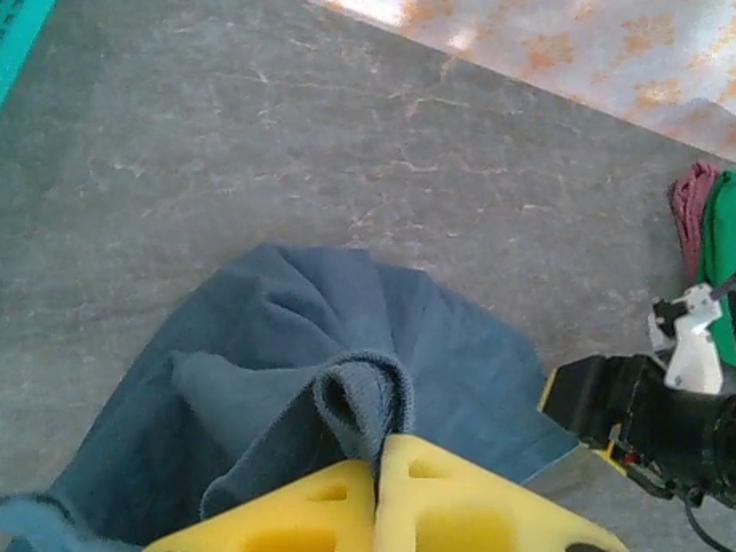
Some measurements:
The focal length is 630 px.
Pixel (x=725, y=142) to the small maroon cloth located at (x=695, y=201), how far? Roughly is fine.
15 cm
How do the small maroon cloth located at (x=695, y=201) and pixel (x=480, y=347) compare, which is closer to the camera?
Pixel (x=480, y=347)
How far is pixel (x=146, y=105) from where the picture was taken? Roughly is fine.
46 cm
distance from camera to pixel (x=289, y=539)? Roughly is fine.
7 cm
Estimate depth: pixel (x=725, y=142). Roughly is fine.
74 cm
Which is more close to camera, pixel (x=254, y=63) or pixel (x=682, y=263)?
Pixel (x=254, y=63)
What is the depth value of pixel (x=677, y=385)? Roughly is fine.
42 cm
